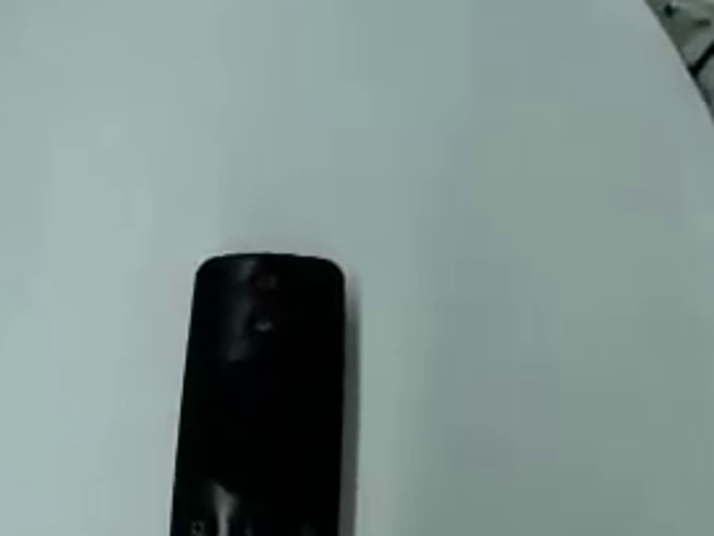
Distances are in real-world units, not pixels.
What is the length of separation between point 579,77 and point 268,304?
0.580 feet

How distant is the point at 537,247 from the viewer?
0.165 meters

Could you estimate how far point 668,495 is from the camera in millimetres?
134

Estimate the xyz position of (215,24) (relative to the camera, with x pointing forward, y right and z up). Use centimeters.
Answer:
(20.1, -4.9, 10.0)

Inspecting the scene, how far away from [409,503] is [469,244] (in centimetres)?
7.6

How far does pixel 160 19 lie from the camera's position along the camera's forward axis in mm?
201

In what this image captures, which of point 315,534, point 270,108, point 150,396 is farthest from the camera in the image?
point 270,108

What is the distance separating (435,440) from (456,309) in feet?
0.121

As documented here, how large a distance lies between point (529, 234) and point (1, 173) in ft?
0.558

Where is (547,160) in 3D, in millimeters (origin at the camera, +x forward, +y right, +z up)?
(185, 67, 41)

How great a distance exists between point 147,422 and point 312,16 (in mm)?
168

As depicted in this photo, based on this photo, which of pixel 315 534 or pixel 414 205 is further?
pixel 414 205

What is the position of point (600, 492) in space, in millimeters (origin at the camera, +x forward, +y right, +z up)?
(131, 68, -55)

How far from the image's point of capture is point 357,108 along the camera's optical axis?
18.3cm

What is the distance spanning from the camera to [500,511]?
0.411ft

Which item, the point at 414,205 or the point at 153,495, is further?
the point at 414,205

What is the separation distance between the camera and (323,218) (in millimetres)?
159

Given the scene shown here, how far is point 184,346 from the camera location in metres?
0.135

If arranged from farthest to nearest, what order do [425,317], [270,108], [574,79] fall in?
[574,79] > [270,108] > [425,317]

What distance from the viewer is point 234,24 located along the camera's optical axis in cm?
20.1

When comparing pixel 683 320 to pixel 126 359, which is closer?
pixel 126 359

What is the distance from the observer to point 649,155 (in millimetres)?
199
